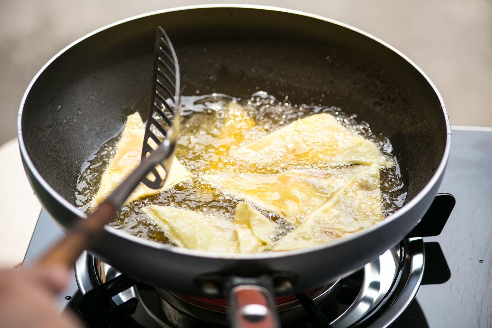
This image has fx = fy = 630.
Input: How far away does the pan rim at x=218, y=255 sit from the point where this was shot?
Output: 41.5 centimeters.
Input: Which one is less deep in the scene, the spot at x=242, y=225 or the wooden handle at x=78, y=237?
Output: The wooden handle at x=78, y=237.
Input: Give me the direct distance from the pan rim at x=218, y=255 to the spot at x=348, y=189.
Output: 22.9 centimeters.
